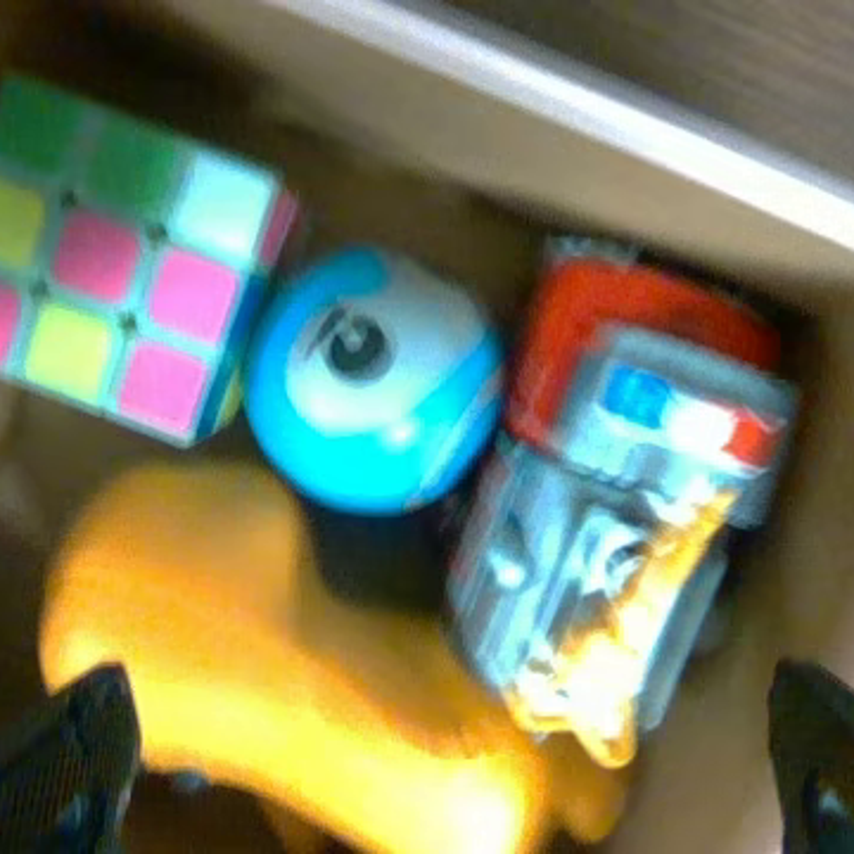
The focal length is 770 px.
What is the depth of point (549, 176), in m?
0.16
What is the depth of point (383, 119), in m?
0.17
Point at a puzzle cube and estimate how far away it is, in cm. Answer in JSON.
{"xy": [119, 285], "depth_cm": 15.5}
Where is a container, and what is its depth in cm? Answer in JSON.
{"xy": [700, 176], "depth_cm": 12.0}
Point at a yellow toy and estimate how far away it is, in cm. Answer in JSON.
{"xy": [247, 655], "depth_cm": 15.9}
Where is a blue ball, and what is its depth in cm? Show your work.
Pixel: (373, 383)
Endpoints: (310, 497), (433, 273)
Span in the image = sqrt((433 - 310)**2 + (497 - 273)**2) = 256 px
Physical span ~ 5.7 cm
Depth = focal length * physical span / span in the image = 770 * 5.7 / 256 = 17.1 cm
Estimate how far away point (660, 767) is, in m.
0.17
